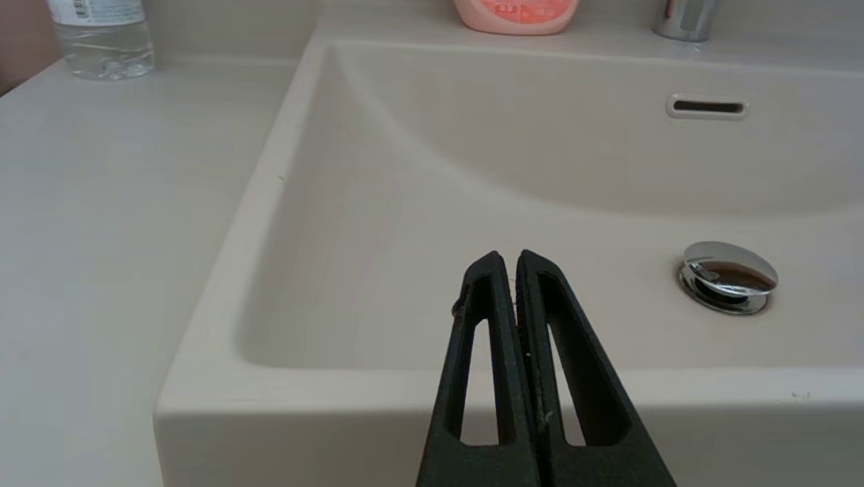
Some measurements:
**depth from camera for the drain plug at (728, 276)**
Around 0.397 m.

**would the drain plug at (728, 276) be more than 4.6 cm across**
yes

